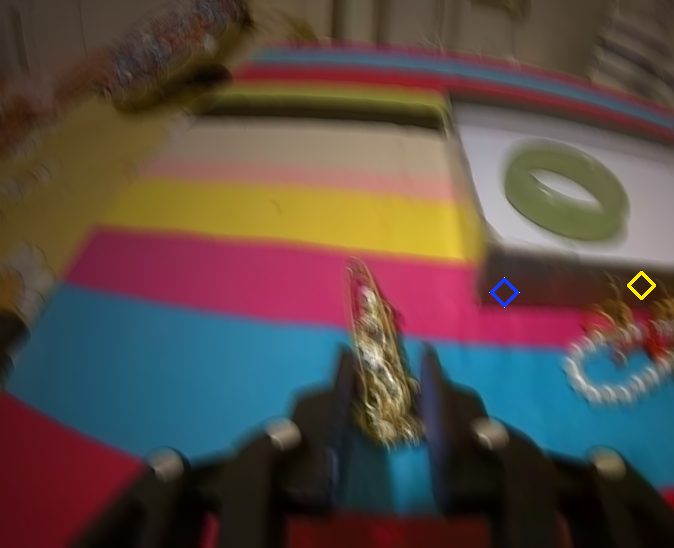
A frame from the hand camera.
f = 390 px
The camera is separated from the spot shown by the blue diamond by 5.6 in.
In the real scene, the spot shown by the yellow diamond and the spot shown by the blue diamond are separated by 2.6 in, point to point.
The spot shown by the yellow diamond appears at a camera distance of 5.1 in.
